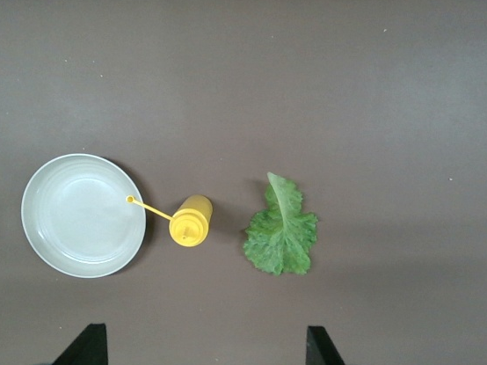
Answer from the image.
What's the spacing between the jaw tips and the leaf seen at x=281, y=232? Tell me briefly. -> The leaf seen at x=281, y=232 sits 14.8 inches from the gripper's fingertips.
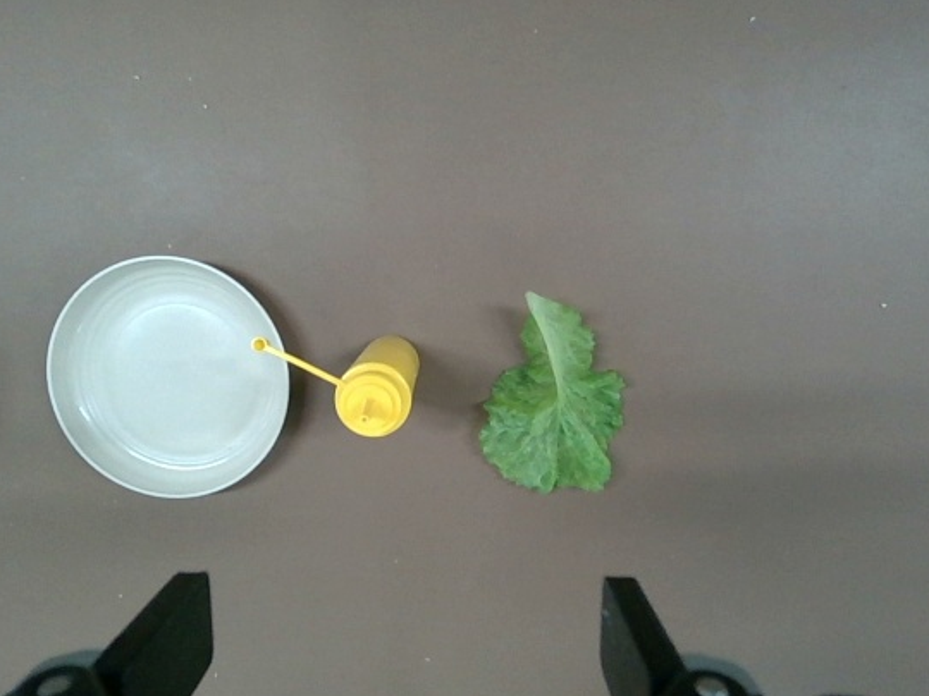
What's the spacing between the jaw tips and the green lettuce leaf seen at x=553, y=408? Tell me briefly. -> The green lettuce leaf seen at x=553, y=408 sits 14.8 inches from the gripper's fingertips.
